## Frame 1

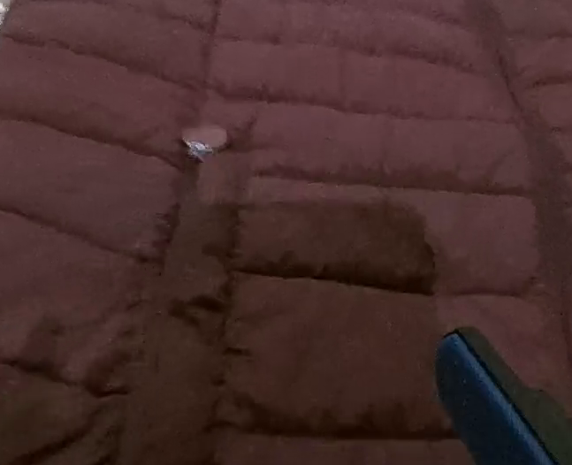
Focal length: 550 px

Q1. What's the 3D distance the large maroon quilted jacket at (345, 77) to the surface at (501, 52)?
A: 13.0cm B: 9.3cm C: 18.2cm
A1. B

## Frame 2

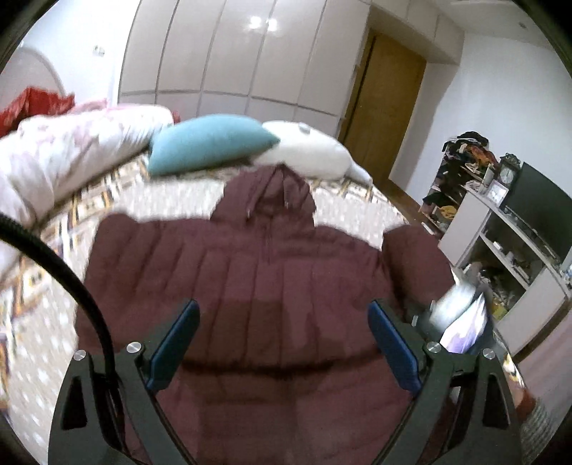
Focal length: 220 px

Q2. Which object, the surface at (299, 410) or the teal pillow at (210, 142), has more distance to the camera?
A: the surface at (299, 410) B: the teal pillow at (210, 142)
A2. B

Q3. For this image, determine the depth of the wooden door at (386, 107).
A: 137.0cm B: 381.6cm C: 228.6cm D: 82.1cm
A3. C

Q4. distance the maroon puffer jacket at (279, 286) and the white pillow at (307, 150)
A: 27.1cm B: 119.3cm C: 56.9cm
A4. C

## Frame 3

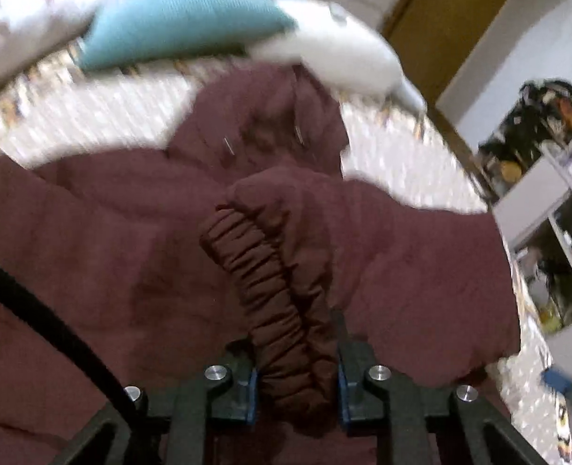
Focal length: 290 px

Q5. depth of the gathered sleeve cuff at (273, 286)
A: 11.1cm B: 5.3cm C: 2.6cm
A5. A

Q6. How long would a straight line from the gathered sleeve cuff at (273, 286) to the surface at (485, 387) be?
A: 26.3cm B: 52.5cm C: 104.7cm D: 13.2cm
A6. A

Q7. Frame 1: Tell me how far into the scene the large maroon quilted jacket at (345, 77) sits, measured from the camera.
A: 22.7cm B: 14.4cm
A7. A

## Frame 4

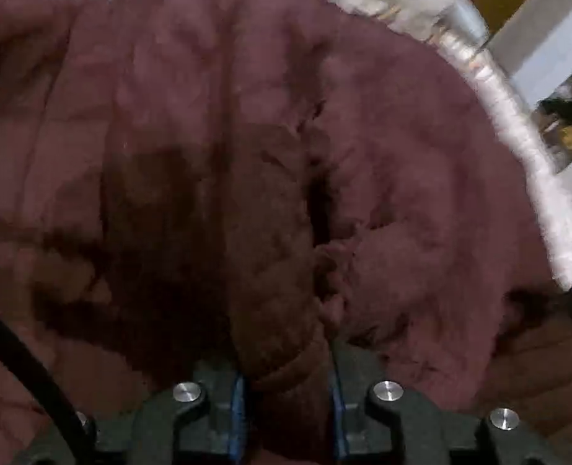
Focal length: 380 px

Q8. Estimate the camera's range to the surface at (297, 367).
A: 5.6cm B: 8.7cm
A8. B

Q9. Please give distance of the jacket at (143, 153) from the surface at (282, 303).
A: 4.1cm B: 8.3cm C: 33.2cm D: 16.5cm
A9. B

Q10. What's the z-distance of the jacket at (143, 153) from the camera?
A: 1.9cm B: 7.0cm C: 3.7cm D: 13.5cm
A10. D

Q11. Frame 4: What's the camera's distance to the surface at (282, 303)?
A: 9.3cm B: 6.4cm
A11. A

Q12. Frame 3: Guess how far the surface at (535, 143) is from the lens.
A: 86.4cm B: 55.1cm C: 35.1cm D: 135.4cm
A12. D

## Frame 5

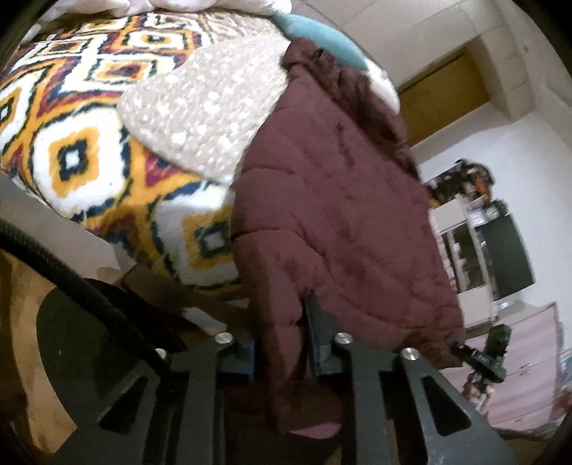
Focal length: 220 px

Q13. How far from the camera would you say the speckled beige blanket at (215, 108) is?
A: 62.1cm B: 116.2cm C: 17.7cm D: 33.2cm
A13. C

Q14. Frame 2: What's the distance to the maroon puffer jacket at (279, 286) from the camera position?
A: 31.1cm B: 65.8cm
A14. A

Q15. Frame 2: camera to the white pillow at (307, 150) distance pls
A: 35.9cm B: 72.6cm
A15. B

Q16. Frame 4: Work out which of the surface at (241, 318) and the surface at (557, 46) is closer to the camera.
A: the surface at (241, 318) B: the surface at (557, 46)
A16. A

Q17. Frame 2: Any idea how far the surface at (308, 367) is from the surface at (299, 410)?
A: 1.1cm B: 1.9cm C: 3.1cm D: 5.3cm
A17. D

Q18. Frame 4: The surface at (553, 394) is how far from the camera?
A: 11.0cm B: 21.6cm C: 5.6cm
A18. B

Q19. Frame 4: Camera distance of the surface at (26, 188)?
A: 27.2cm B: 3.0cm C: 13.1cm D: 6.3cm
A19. C

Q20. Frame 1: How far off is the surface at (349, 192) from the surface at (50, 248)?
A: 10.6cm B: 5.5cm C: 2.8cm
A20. A

